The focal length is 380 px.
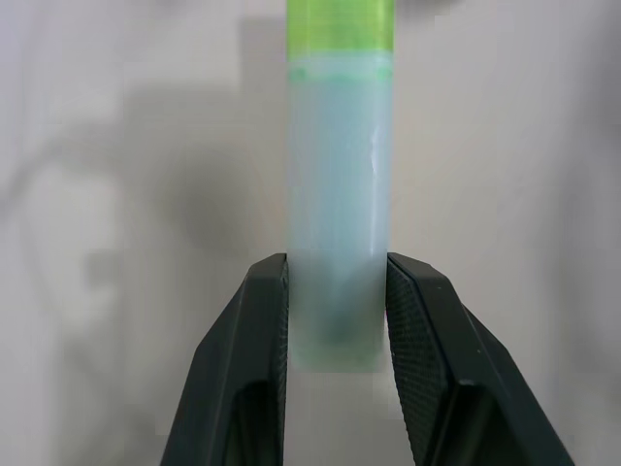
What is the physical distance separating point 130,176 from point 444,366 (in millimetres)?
128

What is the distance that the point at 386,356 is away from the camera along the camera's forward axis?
10.8 centimetres

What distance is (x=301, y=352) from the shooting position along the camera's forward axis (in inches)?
3.74

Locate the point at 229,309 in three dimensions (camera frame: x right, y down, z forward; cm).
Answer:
(-1.6, 1.4, 7.4)

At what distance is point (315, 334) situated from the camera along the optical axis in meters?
0.092

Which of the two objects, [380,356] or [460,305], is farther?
[380,356]

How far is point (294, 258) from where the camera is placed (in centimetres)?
9.2

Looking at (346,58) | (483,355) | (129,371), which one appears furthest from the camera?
(129,371)

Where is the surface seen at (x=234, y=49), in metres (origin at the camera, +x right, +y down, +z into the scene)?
(-0.028, -0.069, 0.140)

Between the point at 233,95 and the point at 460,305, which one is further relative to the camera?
the point at 233,95

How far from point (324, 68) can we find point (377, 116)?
0.016 meters

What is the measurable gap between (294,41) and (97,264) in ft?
0.349

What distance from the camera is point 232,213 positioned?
131mm

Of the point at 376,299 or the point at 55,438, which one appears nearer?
the point at 376,299

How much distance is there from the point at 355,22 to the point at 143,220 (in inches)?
3.92

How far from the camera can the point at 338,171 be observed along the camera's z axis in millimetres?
86

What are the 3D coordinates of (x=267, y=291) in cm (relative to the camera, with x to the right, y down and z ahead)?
(-0.8, 1.1, 7.4)

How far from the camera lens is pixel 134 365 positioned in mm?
130

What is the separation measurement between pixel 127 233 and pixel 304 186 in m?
0.083

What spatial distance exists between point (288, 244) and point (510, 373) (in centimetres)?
5.3

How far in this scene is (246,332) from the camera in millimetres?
66

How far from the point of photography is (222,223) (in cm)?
13.1

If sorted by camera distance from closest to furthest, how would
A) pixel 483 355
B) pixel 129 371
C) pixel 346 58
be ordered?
pixel 483 355, pixel 346 58, pixel 129 371
